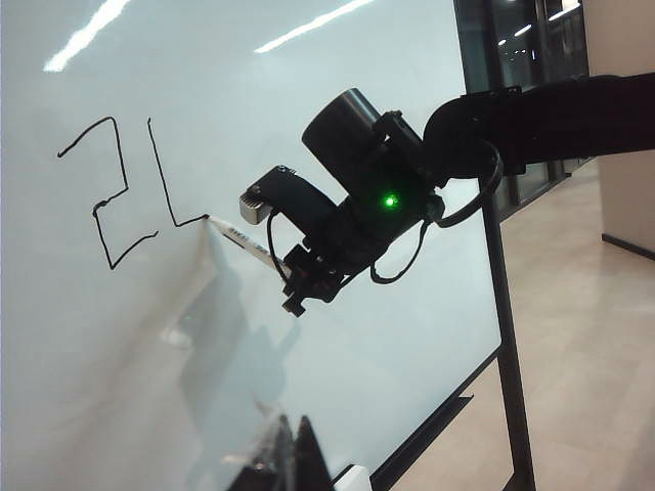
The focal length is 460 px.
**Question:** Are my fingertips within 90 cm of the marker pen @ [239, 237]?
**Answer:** Yes.

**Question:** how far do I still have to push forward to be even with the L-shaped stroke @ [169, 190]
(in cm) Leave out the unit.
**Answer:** 38.1

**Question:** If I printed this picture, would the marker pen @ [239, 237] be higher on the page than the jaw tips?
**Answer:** Yes.

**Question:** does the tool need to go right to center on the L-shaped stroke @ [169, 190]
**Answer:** No.

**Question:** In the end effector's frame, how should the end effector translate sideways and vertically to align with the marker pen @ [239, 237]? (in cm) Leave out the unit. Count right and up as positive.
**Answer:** (-10.4, -16.8)

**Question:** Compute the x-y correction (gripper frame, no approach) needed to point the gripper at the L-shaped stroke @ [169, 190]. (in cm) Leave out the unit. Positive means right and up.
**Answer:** (-16.6, -10.2)

